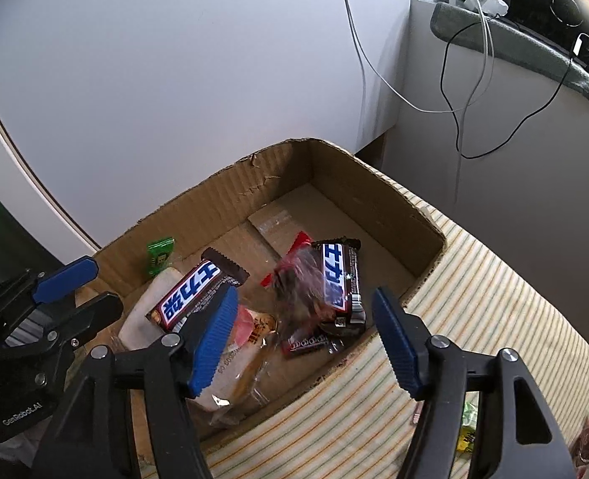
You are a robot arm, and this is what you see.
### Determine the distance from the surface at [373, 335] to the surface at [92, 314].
0.154 m

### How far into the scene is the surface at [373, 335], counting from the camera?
0.131 m

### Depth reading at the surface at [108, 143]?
0.179 m

